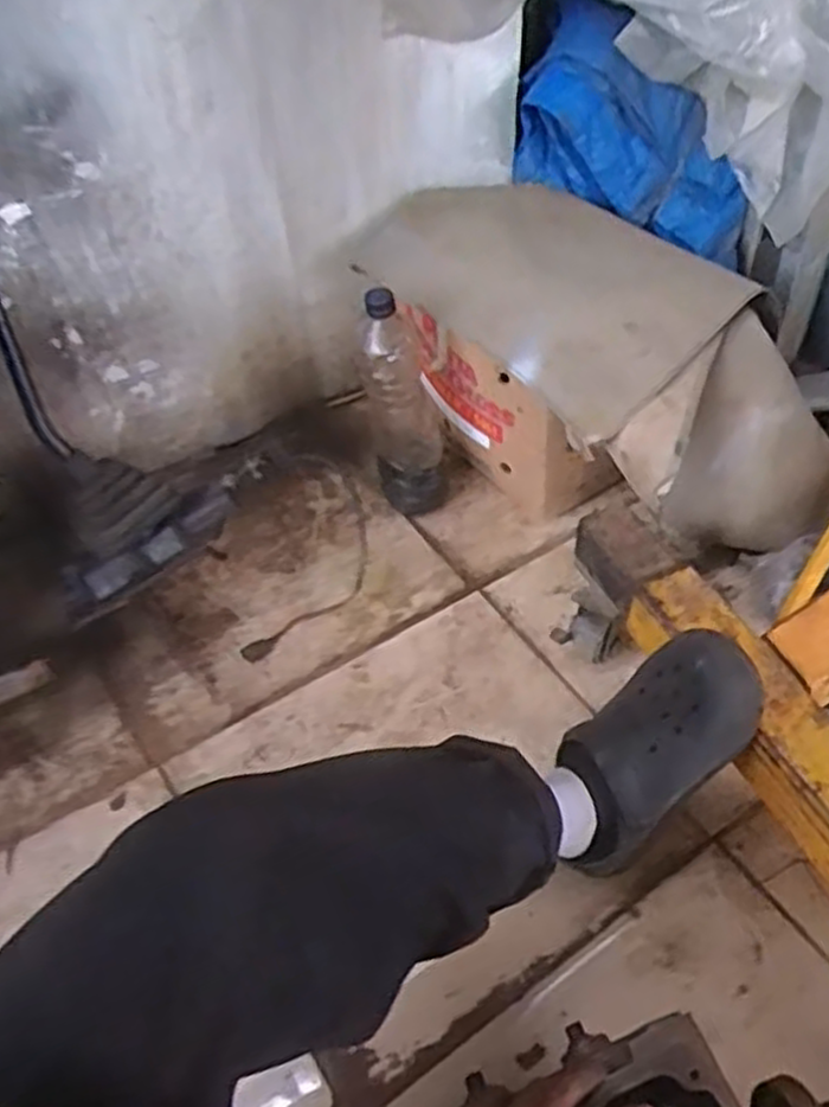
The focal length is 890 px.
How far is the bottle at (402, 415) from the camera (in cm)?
107.8
